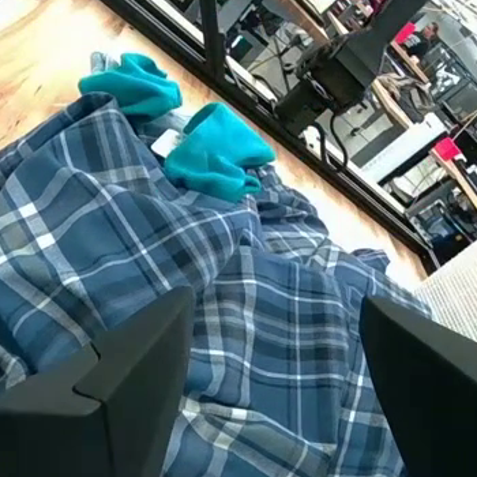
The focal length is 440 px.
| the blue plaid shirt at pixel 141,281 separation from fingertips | 6.2 cm. |
